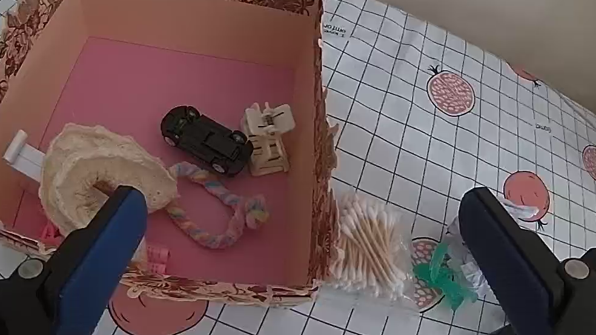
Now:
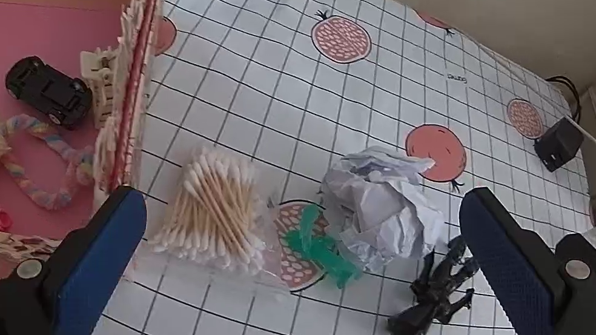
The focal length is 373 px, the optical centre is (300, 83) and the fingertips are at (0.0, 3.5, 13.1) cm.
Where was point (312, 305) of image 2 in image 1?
[431, 324]
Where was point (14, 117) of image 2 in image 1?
[177, 165]
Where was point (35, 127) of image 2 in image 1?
[196, 174]
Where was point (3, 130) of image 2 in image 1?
[173, 179]
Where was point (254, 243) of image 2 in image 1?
[398, 275]
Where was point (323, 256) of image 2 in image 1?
[445, 284]
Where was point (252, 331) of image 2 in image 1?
out of view
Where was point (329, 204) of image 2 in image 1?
[452, 242]
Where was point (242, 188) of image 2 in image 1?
[388, 229]
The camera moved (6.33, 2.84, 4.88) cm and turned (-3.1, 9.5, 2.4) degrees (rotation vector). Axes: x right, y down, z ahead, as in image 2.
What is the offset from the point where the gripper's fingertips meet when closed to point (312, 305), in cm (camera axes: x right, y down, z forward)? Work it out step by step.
Same point in image 1: (431, 324)
Lens distortion: too large to triangulate
Estimated depth ≈ 21.8 cm
Right of the camera ≈ 0.8 cm
Down from the camera ≈ 14.9 cm
From the fingertips = (right, down, depth) - fingertips = (0.8, 14.9, 21.8) - (0.0, 3.5, 13.1) = (0.8, 11.4, 8.7) cm
Would closing now pinch that exact spot? no
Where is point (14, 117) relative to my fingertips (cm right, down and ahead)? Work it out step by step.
Same point in image 1: (177, 165)
Lens distortion: too large to triangulate
Estimated depth ≈ 19.8 cm
Right of the camera ≈ -19.4 cm
Down from the camera ≈ 2.4 cm
From the fingertips = (right, down, depth) - fingertips = (-19.4, 2.4, 19.8) - (0.0, 3.5, 13.1) = (-19.4, -1.1, 6.7) cm
Would closing now pinch that exact spot? no
